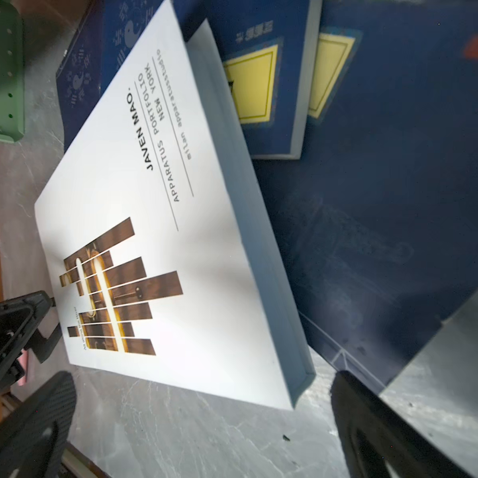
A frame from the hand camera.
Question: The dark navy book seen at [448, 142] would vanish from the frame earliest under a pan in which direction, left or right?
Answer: left

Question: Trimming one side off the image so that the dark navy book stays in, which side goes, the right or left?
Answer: left

